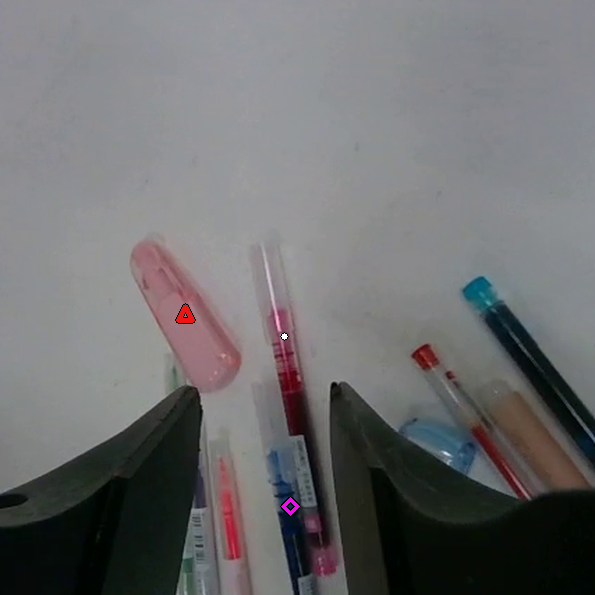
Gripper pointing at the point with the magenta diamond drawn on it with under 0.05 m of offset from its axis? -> no
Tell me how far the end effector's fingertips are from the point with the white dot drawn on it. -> 0.086 m
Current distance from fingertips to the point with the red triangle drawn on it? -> 0.120 m
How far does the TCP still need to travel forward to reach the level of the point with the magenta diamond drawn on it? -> 0.010 m
